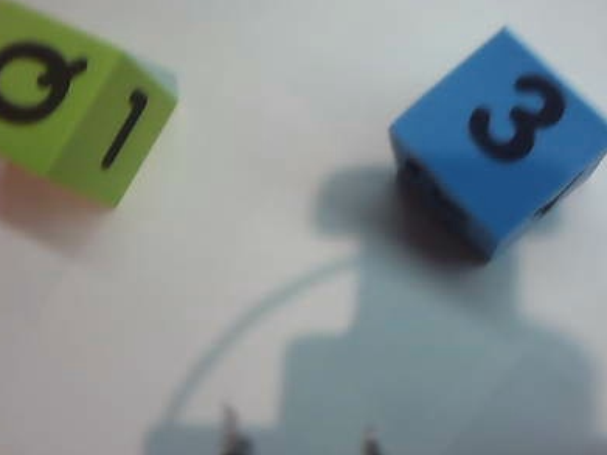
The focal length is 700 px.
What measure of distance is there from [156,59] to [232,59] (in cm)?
3.2

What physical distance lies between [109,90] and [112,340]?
0.305 ft

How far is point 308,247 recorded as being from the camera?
10.46 inches

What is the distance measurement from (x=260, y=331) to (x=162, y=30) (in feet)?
0.428

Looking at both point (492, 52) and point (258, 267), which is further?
point (258, 267)

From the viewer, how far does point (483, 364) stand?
0.247 meters

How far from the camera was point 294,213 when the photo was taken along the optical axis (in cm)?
26.9

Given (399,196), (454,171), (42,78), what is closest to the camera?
(454,171)

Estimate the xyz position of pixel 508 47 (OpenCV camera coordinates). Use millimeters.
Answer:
(64, -57, 215)

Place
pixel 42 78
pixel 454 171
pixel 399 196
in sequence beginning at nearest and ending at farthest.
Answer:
pixel 454 171, pixel 42 78, pixel 399 196

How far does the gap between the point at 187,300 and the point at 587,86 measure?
0.171 metres

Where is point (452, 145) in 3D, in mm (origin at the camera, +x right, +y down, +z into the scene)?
(45, -25, 211)

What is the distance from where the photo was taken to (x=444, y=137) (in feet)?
0.696

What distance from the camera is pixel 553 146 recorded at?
206mm

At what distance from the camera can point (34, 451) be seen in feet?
0.888

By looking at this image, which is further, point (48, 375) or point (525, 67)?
point (48, 375)

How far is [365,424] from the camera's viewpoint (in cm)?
25.0

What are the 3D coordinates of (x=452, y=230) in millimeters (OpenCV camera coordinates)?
(55, 1, 256)

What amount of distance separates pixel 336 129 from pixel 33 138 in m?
0.106

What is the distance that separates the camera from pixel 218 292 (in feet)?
0.882

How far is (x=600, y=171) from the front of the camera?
251mm

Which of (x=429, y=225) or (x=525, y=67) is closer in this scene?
(x=525, y=67)

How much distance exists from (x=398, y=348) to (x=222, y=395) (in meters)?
0.065
